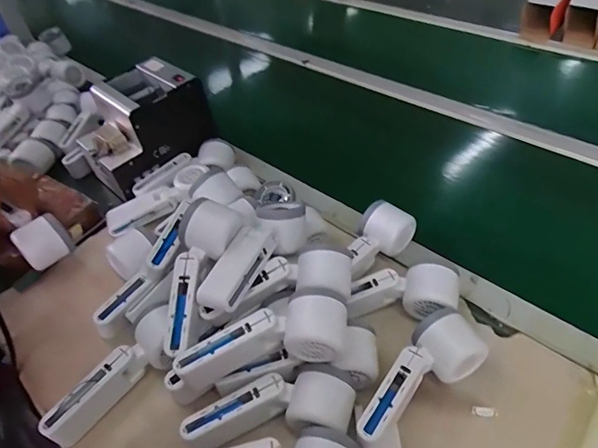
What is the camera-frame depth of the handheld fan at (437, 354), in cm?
42.8
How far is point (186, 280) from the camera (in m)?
0.43
